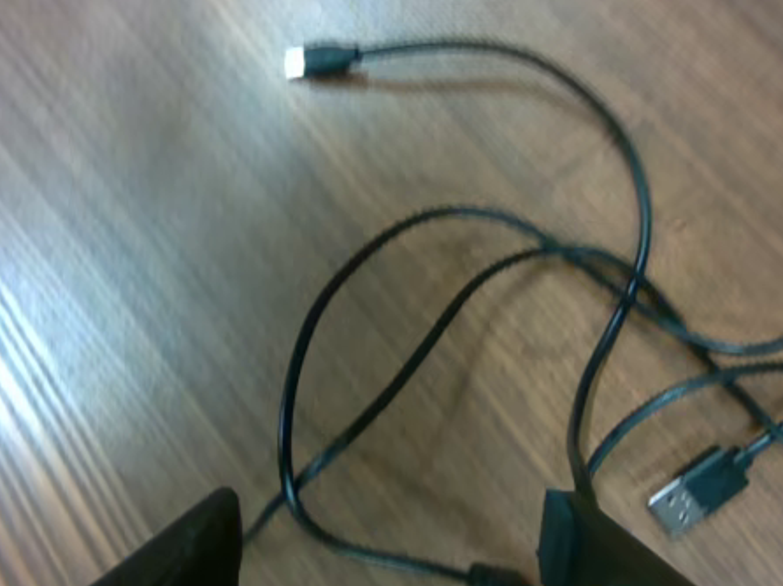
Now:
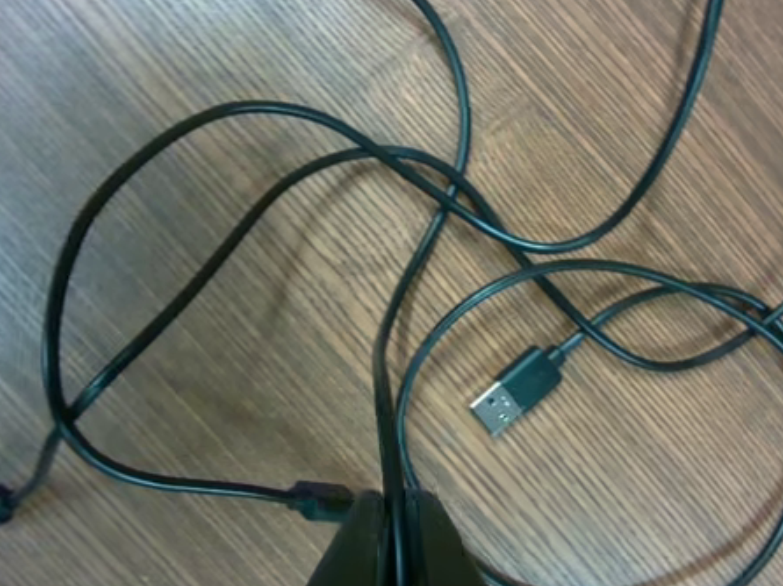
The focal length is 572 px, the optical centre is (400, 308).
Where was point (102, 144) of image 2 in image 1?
[314, 237]
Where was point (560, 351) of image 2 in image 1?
[746, 454]
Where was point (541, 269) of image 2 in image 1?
[730, 374]
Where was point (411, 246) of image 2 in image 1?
[590, 338]
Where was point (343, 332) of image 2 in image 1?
[520, 418]
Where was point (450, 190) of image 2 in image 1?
[630, 286]
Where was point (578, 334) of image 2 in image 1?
[765, 437]
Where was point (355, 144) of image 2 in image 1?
[540, 244]
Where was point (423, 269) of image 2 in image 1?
[605, 363]
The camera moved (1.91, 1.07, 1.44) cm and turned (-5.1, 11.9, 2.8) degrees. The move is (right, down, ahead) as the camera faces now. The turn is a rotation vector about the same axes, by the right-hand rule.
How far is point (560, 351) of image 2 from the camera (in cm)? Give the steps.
Same point in image 1: (746, 454)
Lens distortion: small
Without the rotation = (746, 454) rotated by (5.1, -11.9, -2.8) degrees = (601, 377)
Disparity in x = 601 − 560 = 41 px
Pixels from centre = 601 − 400 = 201 px
Depth = (focal length × move right − pixels from centre × move ahead) ÷ disparity = (572 × 1.91 − 201 × 1.44) ÷ 41 = (1092.52 − 289.44) ÷ 41 = 803.08 ÷ 41 = 19.6 cm
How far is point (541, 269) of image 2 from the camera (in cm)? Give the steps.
Same point in image 1: (730, 374)
Lens distortion: small
Without the rotation = (730, 374) rotated by (5.1, -11.9, -2.8) degrees = (587, 307)
Disparity in x = 587 − 541 = 46 px
Pixels from centre = 587 − 400 = 187 px
Depth = (focal length × move right − pixels from centre × move ahead) ÷ disparity = (572 × 1.91 − 187 × 1.44) ÷ 46 = (1092.52 − 269.28) ÷ 46 = 823.24 ÷ 46 = 17.9 cm
